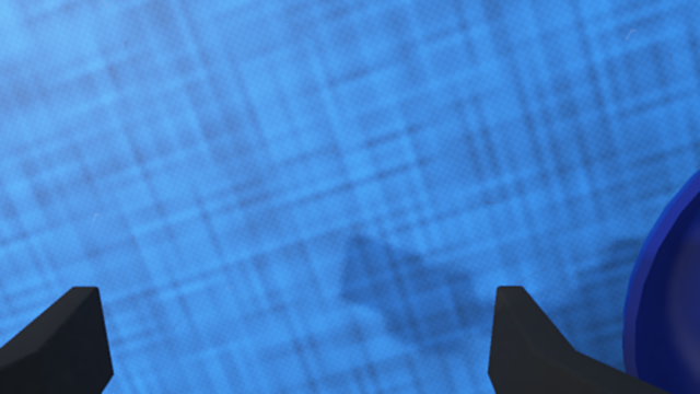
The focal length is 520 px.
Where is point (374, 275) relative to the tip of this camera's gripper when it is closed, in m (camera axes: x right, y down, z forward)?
(0.019, -0.002, 0.068)

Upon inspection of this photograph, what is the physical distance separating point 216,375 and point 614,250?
0.147m

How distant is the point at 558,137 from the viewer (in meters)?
0.167

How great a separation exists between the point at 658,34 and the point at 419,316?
0.118 m

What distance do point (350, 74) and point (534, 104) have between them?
0.060 meters

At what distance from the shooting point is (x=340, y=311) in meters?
0.183

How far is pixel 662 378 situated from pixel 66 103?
21.4cm

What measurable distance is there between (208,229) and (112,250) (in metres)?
0.036

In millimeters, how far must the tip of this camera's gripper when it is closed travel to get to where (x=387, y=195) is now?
73

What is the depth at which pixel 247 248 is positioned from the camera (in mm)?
180

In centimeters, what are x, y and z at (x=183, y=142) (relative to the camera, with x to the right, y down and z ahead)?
(-5.6, -1.8, 17.4)

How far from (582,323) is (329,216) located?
95mm

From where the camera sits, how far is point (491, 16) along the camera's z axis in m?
0.161

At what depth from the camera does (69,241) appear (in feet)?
0.601

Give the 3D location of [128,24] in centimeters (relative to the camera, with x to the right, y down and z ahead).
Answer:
(-7.2, -5.6, 16.7)

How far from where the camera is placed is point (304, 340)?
185 millimetres

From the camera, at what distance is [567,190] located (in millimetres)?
170

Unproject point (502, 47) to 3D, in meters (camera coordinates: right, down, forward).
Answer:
(0.048, -0.047, 0.162)

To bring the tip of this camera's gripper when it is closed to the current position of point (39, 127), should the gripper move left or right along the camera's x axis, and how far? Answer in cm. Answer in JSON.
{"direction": "left", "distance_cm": 9.4}

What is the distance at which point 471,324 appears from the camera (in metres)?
0.181

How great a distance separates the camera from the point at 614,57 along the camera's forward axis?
0.529ft
